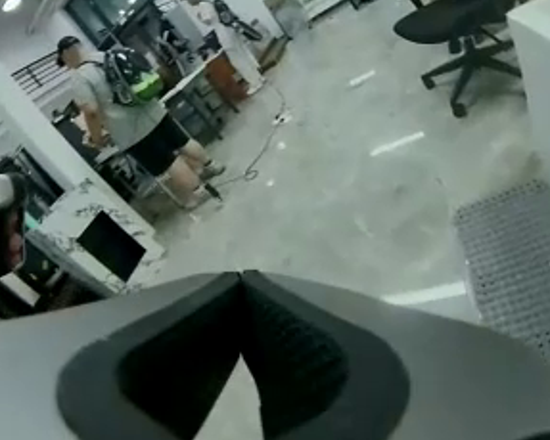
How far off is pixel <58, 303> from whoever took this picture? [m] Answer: 1.68
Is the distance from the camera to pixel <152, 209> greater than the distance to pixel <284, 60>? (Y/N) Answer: N
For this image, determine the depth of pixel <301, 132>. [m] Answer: 2.17
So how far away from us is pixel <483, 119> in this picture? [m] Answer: 1.17
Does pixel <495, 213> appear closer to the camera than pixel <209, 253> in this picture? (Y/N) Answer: Y
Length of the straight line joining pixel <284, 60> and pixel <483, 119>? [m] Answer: 3.61
